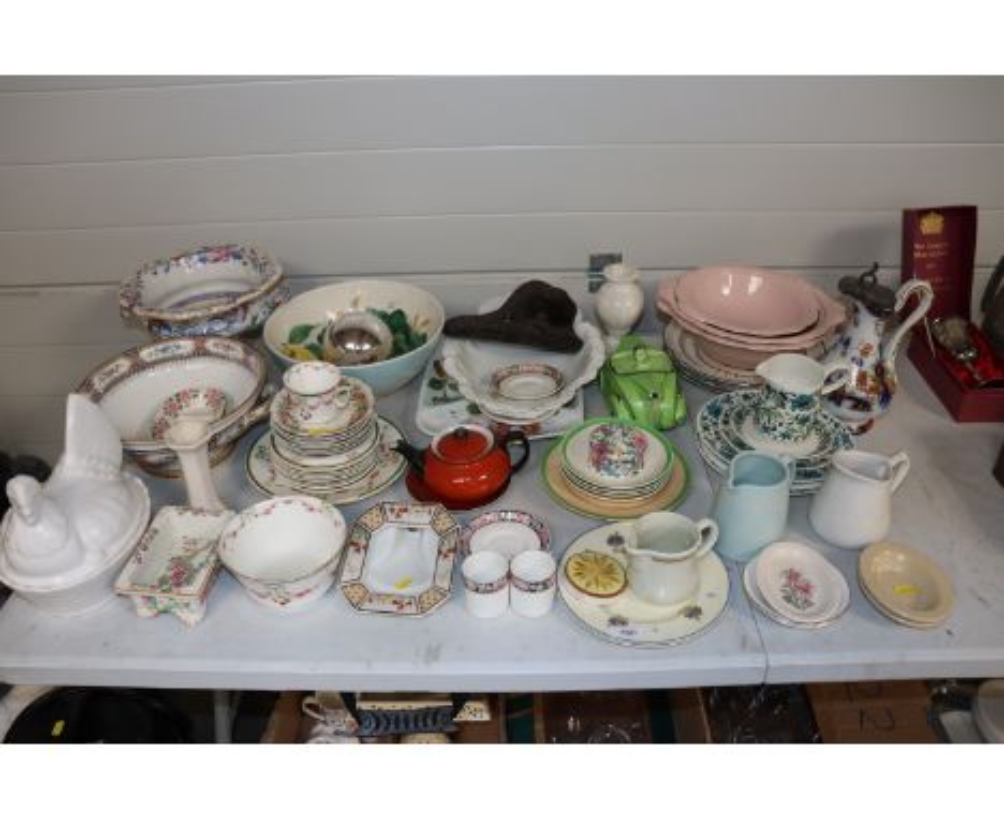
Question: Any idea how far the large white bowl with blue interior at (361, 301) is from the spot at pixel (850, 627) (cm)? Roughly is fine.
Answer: 92

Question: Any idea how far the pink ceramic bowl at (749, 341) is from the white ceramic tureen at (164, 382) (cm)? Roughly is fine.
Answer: 87

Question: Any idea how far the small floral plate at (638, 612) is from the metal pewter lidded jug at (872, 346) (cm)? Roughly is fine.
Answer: 55

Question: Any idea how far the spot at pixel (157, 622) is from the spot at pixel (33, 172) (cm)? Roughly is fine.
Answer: 87

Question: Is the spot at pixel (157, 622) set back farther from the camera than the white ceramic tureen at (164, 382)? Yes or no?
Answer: No.

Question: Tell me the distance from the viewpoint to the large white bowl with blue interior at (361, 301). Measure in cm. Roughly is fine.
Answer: 182

